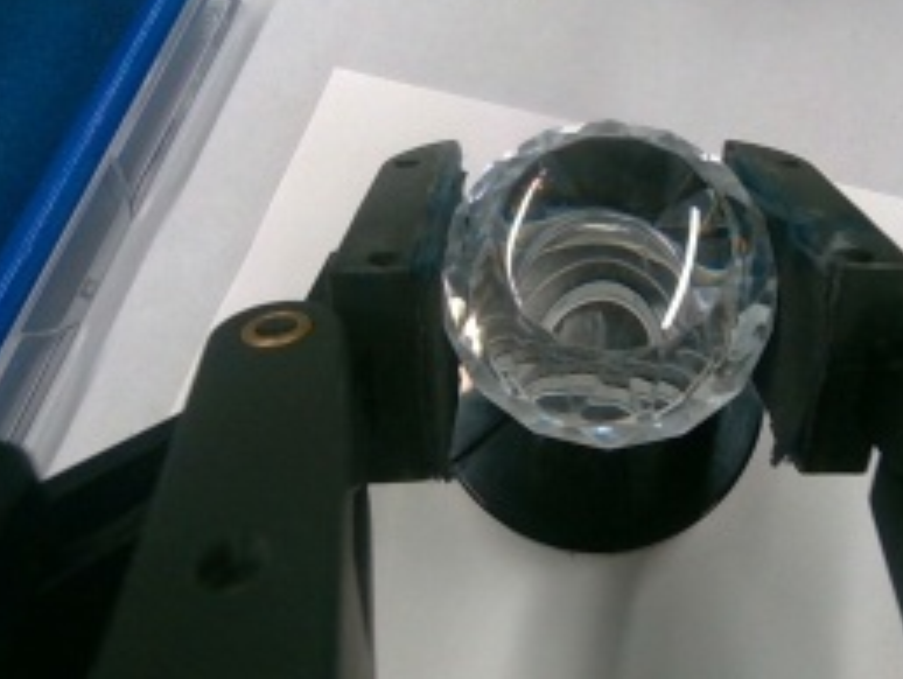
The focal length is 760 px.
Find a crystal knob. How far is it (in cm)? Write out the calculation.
Position in the image: (607, 253)
Opposite edges: (610, 124), (610, 446)
Span in pixels = 446 - 124 = 322 px
Physical span ~ 3.9 cm
Depth = focal length * physical span / span in pixels = 760 * 3.9 / 322 = 9.2 cm
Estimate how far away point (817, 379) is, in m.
0.082
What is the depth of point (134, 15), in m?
0.151
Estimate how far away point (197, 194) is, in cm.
15.2
